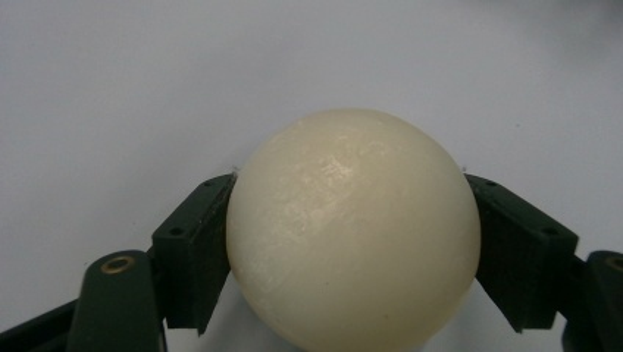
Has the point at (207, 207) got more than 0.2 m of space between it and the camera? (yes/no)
no
